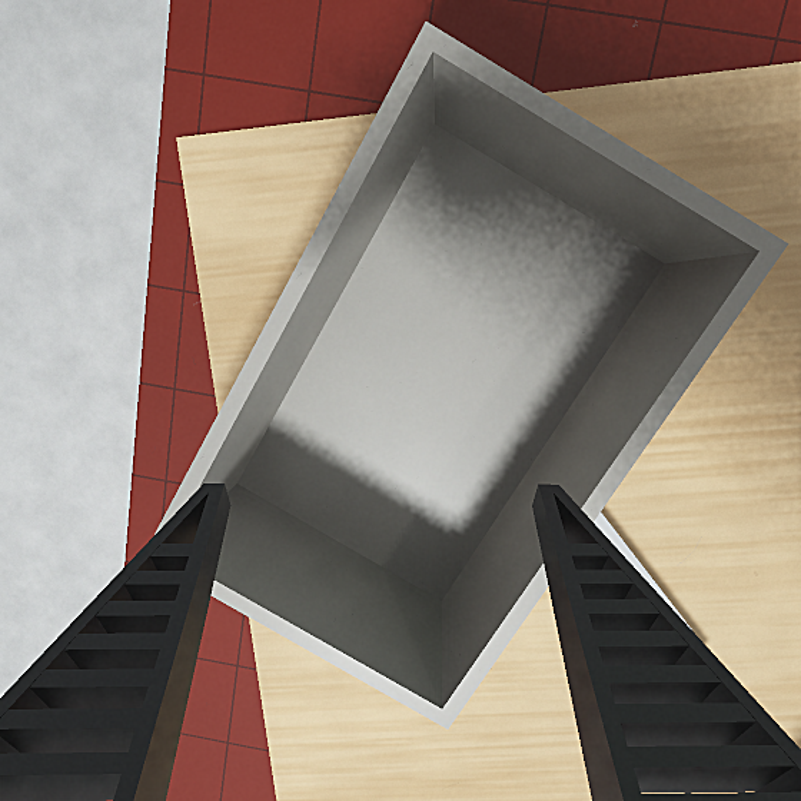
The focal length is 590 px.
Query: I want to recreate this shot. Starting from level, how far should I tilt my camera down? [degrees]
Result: 79°.
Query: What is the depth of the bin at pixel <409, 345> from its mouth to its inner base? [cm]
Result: 7.8 cm.
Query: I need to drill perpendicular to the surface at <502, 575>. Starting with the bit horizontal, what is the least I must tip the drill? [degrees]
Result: 0°.
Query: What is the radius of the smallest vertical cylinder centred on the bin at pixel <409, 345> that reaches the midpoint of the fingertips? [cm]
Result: 1.1 cm.
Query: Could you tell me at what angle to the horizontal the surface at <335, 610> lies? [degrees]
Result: 90°.
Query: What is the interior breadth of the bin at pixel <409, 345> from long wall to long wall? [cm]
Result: 11.8 cm.
